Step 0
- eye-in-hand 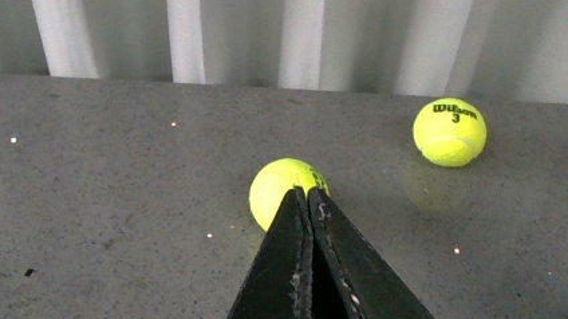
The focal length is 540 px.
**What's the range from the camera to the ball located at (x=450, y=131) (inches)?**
20.2

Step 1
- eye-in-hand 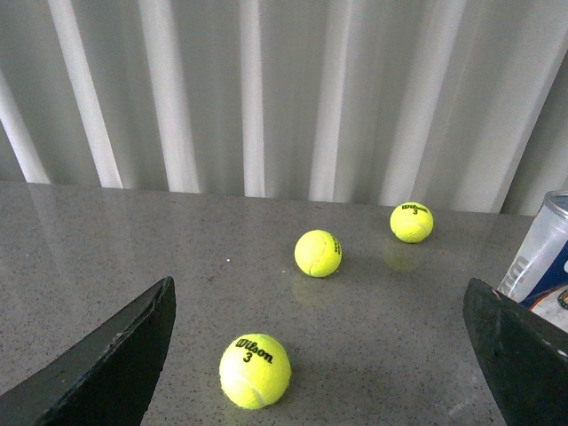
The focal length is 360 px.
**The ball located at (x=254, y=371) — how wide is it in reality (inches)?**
2.7

